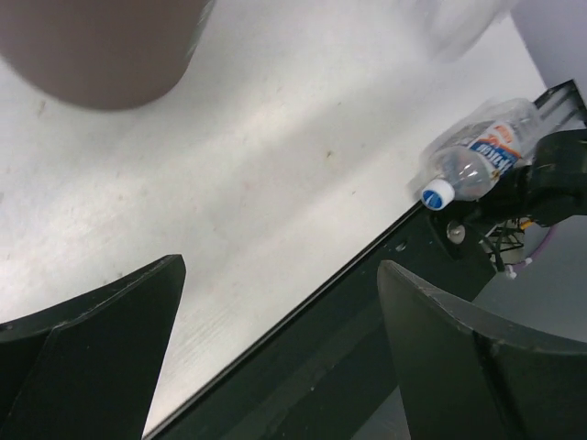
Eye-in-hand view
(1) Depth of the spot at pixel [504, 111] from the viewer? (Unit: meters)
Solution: 0.446 m
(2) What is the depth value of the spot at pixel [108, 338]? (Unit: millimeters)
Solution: 91 mm
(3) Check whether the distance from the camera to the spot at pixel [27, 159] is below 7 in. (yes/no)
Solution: no
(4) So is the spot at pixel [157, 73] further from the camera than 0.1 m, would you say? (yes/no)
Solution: yes
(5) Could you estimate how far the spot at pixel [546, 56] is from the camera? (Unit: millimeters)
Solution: 595 mm
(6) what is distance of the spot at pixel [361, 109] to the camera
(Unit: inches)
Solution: 16.3 in
